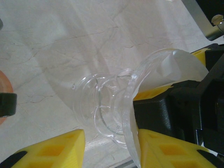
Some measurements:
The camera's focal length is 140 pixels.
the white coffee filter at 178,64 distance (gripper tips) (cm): 10.6
